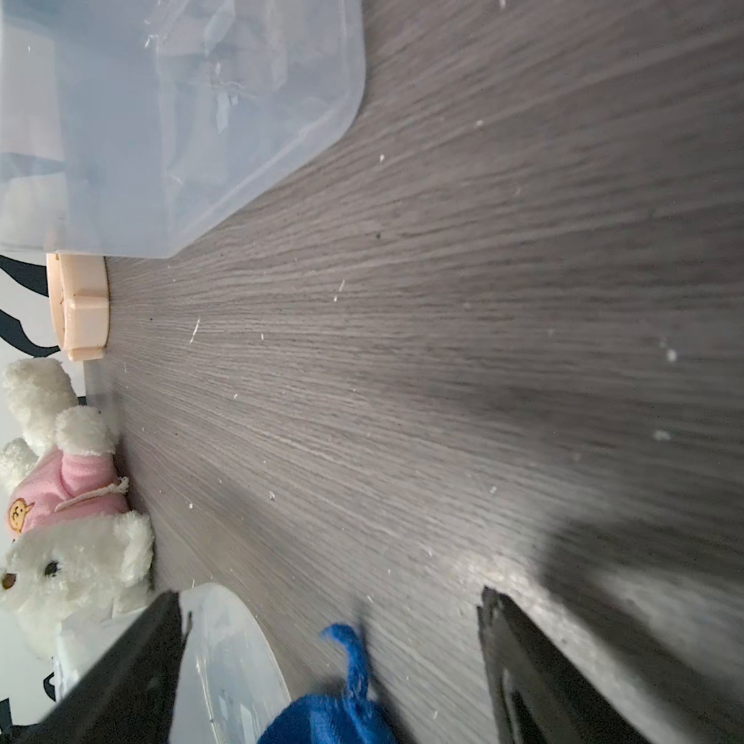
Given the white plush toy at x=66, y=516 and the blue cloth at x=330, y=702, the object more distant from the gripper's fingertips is the white plush toy.
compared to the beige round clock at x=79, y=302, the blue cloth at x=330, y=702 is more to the right in this shot.
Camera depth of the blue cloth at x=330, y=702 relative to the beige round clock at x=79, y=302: closer.
